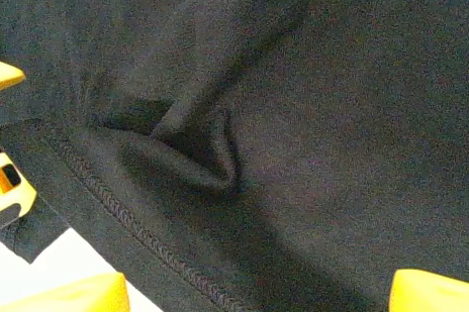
the black cloth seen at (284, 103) left/right of gripper	Right
